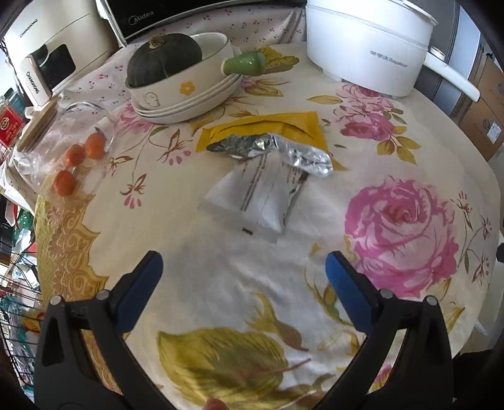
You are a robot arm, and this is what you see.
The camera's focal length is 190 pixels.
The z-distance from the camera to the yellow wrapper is 17 centimetres.
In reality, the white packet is 6 centimetres wide.
